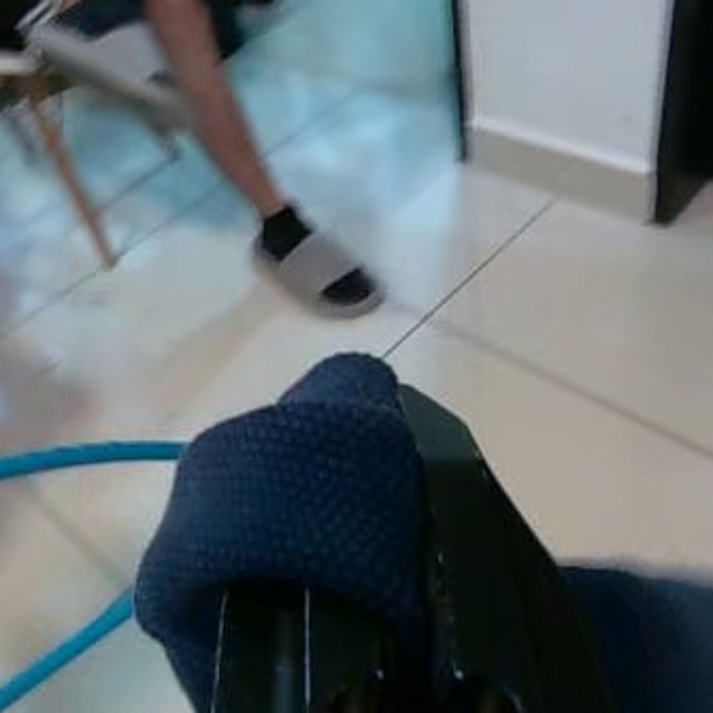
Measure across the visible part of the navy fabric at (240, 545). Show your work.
Real size ~ 2.8 cm
Edges: (138, 579), (419, 487)
Apparent size = sqrt((419 - 138)**2 + (579 - 487)**2) = 296 px
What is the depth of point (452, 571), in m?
0.070
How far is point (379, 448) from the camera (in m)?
0.077
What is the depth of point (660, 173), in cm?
117.9
